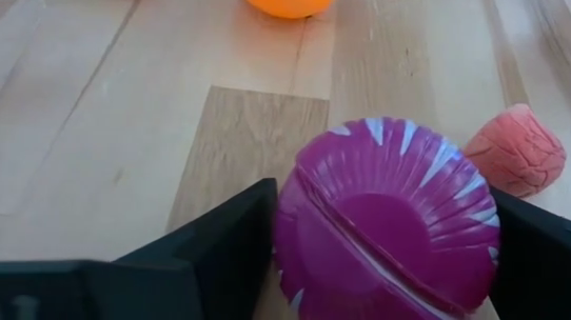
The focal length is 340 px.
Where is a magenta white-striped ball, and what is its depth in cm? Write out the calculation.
Pixel: (387, 219)
Endpoints: (275, 218), (498, 218)
Apparent size = 498 - 275 = 223 px
Real size ≈ 5.0 cm
Distance from the camera = focal length · real size / apparent size = 340 · 5.0 / 223 = 7.6 cm
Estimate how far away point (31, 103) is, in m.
0.119
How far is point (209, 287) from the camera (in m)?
0.063
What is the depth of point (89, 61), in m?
0.131
